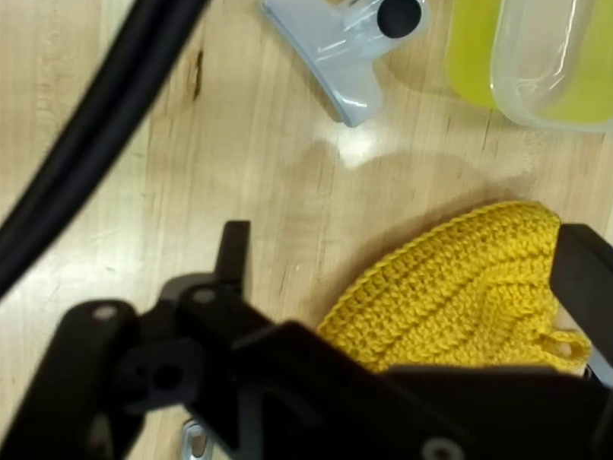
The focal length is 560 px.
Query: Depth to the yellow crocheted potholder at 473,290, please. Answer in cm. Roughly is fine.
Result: 34 cm
